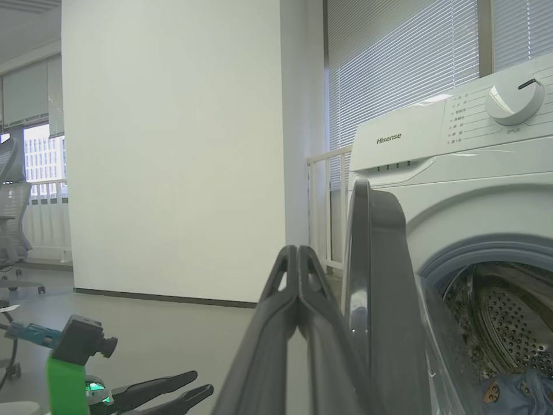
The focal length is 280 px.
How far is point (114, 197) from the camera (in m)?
1.869
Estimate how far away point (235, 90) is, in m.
1.592
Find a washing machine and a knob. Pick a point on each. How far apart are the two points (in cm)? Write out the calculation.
Washing machine: pixel (504, 170), depth ≈ 31.4 cm
Knob: pixel (515, 98), depth ≈ 30.2 cm
Offset across the image ≈ 7.9 cm
Depth offset = 31.4 - 30.2 = 1.2 cm
Distance = sqrt(offset across the image^2 + depth offset^2) = sqrt(7.9^2 + 1.2^2) = 8.0 cm
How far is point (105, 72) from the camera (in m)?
1.800
